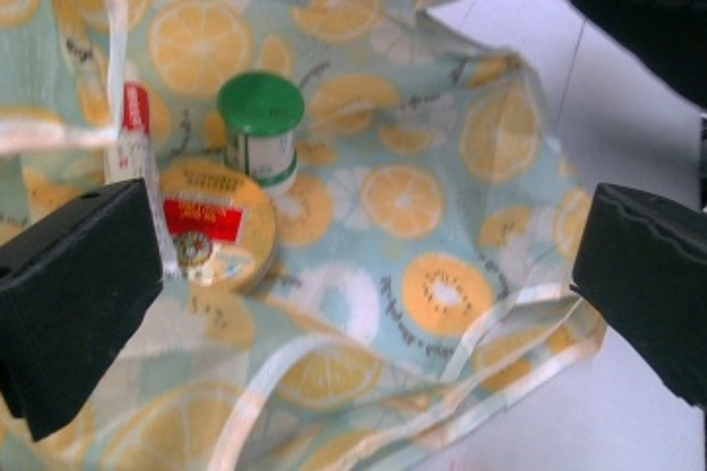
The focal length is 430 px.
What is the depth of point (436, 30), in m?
0.22
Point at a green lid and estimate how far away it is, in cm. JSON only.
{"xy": [260, 99], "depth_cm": 19.7}
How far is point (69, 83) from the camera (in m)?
0.13
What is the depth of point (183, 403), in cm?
12.6
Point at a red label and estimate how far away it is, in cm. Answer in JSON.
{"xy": [215, 220], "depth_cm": 19.6}
